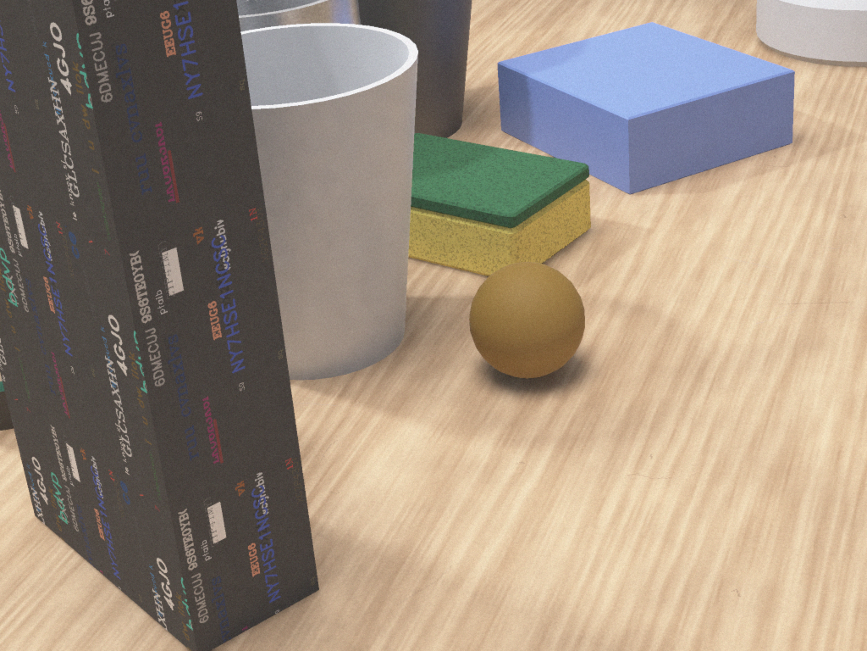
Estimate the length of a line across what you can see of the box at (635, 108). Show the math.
Physical size ≈ 12.9 cm
Opposite edges: (519, 139), (790, 69)
Apparent size = sqrt((790 - 519)^2 + (139 - 69)^2) = 280 px
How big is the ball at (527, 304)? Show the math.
Physical size ≈ 3.9 cm
Opposite edges: (527, 262), (527, 377)
Apparent size = 377 - 262 = 115 px
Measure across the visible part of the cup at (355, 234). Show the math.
Physical size ≈ 12.5 cm
Opposite edges: (326, 23), (374, 363)
Apparent size = sqrt((374 - 326)^2 + (363 - 23)^2) = 343 px
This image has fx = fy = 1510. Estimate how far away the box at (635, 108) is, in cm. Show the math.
Depth = focal length * physical size / apparent size = 1510 * 12.9 / 280 = 69.6 cm
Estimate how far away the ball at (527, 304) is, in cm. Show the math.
Depth = focal length * physical size / apparent size = 1510 * 3.9 / 115 = 51.2 cm
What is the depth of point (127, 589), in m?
0.427
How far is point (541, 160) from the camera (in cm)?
62.1
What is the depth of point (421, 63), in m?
0.706
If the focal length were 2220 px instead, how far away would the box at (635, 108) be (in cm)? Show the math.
Depth = focal length * physical size / apparent size = 2220 * 12.9 / 280 = 102.3 cm
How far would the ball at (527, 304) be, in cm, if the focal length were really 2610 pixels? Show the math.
Depth = focal length * physical size / apparent size = 2610 * 3.9 / 115 = 88.5 cm
